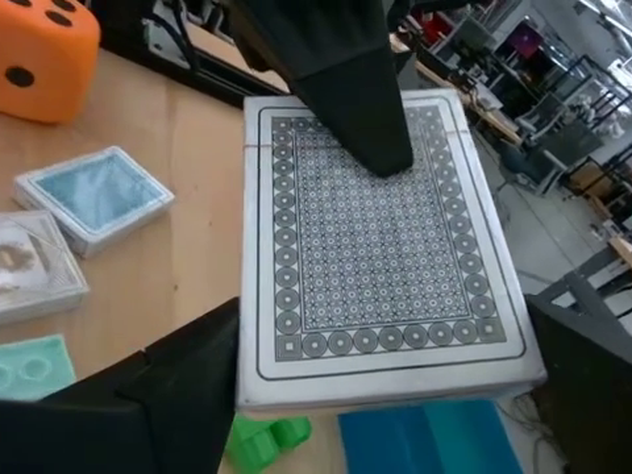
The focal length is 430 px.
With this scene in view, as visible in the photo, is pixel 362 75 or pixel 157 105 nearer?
pixel 362 75

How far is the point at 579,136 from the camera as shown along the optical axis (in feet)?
11.586

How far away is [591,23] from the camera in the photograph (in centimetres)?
454.8

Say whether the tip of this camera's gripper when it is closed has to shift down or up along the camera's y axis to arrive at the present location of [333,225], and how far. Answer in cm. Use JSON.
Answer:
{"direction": "up", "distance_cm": 2.2}

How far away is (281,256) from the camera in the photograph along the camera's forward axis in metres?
0.102

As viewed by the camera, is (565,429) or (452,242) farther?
(452,242)

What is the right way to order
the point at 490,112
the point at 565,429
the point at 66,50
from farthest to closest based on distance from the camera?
the point at 490,112 > the point at 66,50 > the point at 565,429

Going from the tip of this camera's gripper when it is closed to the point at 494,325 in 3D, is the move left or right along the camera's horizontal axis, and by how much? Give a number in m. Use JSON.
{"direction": "right", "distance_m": 0.022}

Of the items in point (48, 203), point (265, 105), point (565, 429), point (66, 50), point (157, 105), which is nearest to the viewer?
point (565, 429)

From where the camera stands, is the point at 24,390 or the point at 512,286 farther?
the point at 24,390

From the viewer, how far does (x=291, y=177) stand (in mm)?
114

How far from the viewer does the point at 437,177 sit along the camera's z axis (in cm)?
11.3

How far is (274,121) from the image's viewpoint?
12.4cm

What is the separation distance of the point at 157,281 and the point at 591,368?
0.986 ft

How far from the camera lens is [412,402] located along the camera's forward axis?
9.2cm

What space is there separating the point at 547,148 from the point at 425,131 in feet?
13.265

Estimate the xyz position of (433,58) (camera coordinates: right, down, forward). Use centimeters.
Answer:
(68.2, -103.0, 241.3)

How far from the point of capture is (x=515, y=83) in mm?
4418

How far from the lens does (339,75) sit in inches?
4.70

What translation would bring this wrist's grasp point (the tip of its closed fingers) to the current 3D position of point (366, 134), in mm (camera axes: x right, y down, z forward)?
(-3, -47, 7)

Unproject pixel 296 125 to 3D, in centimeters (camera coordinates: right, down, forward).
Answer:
(-0.5, -3.2, 12.4)

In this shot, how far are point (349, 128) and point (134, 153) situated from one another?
0.333 meters

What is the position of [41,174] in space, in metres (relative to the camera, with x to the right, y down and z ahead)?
(-0.186, -0.043, 0.300)

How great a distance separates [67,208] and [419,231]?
27.1cm

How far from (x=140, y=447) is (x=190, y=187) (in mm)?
373

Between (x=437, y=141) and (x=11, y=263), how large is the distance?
0.248 metres

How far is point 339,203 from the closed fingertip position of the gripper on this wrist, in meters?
0.030
